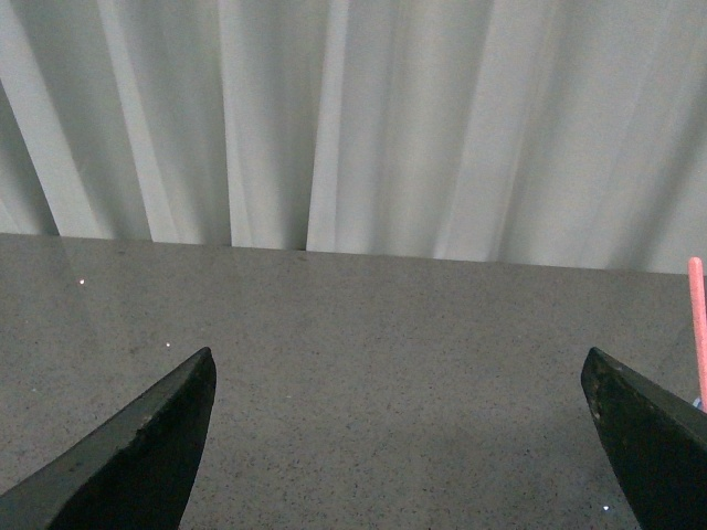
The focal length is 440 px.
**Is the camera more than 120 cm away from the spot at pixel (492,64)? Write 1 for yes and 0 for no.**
0

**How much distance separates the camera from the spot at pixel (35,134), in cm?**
Somewhere near 62.3 cm.

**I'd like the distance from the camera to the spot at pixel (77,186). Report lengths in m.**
About 0.666 m from the camera.

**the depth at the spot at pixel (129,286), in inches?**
The spot at pixel (129,286) sits about 24.1 in away.

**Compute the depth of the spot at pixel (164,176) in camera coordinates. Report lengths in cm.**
The spot at pixel (164,176) sits about 63.3 cm away.

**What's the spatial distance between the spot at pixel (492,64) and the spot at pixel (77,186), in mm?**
I get 615 mm.

